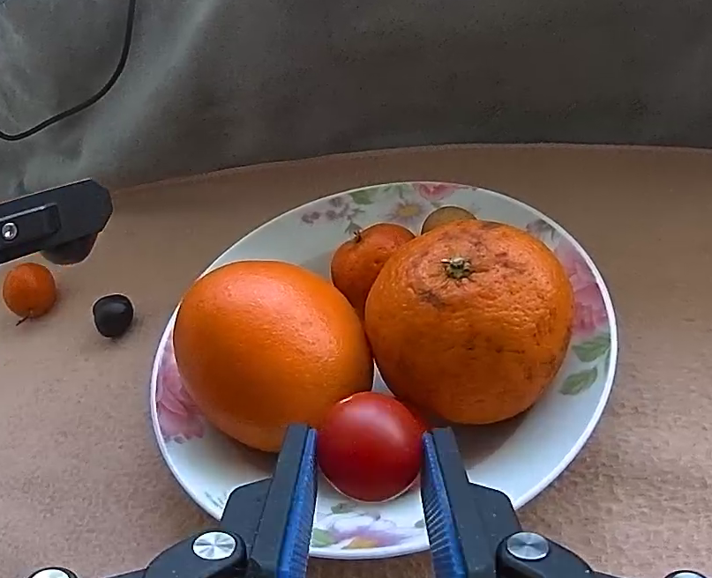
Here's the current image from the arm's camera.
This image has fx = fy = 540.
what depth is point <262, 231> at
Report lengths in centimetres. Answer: Depth: 26.5 centimetres.
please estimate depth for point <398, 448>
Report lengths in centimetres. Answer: Around 11.5 centimetres.
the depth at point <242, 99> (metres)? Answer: Somewhere near 0.298 metres.
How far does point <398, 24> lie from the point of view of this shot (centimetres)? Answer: It's roughly 25.5 centimetres from the lens.
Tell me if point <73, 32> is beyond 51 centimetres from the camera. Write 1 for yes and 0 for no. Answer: 0
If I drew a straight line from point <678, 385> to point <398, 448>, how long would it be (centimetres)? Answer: I'd say 13.4 centimetres.
